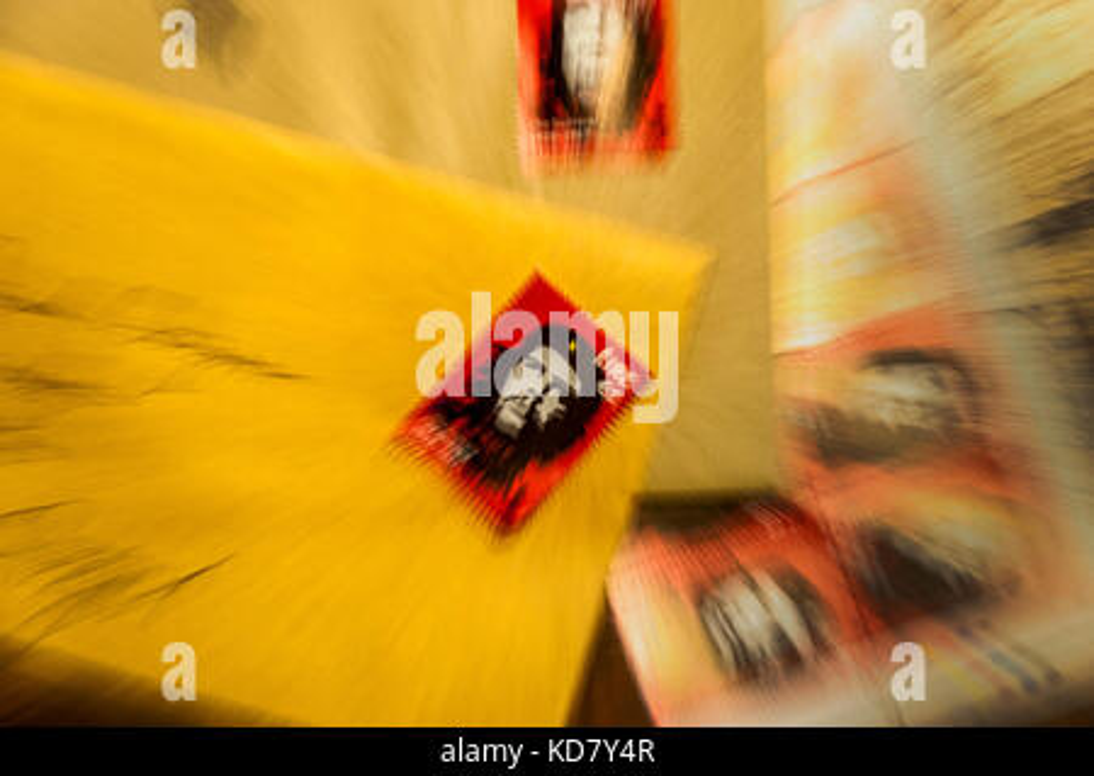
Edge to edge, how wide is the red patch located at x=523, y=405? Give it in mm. ~26 mm.
